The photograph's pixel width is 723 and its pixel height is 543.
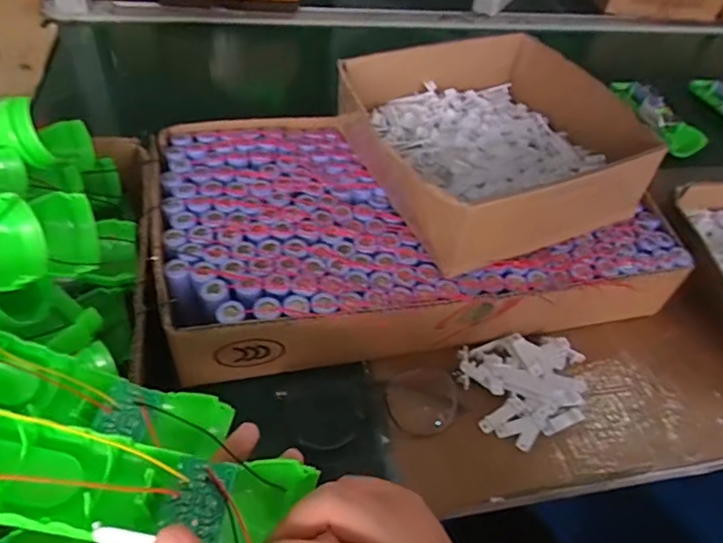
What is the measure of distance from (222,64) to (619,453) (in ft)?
2.674

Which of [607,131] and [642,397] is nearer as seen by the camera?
[642,397]

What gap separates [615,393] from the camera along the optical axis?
1.400 ft

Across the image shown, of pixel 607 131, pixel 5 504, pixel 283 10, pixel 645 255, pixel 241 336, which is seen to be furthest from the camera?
pixel 283 10

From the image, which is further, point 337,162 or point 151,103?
point 151,103

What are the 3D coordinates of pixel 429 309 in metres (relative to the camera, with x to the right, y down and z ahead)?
(0.048, 0.027, 0.386)

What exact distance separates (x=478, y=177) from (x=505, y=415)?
0.587 feet

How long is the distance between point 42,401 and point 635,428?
392 millimetres

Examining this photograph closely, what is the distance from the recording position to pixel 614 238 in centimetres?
44.8

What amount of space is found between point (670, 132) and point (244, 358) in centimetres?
63.6

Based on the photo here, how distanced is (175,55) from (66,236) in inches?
24.72

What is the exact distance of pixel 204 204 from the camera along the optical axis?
42.5cm

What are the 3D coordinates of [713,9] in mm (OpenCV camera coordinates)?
(723, -537, 1132)

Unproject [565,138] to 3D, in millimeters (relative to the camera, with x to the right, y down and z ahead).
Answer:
(186, -121, 503)

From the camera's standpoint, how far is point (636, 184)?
1.482 ft

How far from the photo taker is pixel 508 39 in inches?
20.59

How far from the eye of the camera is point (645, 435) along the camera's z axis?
1.345 ft

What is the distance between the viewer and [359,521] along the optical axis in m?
0.230

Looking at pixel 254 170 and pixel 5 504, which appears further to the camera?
pixel 254 170

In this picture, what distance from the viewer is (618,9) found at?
3.437 feet

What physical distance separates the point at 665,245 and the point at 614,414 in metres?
0.146

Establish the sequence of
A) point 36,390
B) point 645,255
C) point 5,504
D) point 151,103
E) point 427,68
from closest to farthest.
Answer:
point 5,504
point 36,390
point 645,255
point 427,68
point 151,103

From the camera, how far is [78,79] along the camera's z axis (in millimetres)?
812
